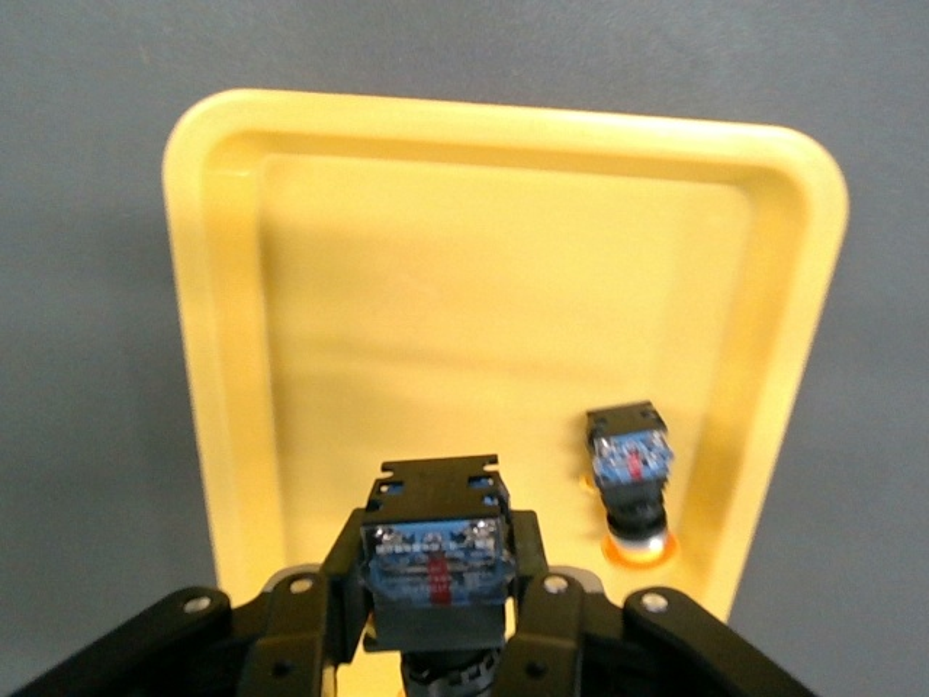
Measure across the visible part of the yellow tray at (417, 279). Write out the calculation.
Actual size ≈ 26.4 cm
Edge pixels: (186, 344), (803, 363)
Apparent size = sqrt((803 - 186)^2 + (363 - 344)^2) = 617 px
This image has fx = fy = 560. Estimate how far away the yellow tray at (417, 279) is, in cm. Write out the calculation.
Depth = focal length * actual size / apparent size = 560 * 26.4 / 617 = 24.0 cm
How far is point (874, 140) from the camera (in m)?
0.232
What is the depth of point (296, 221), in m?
0.250
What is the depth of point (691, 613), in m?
0.104
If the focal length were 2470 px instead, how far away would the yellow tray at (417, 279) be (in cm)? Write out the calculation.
Depth = focal length * actual size / apparent size = 2470 * 26.4 / 617 = 105.7 cm
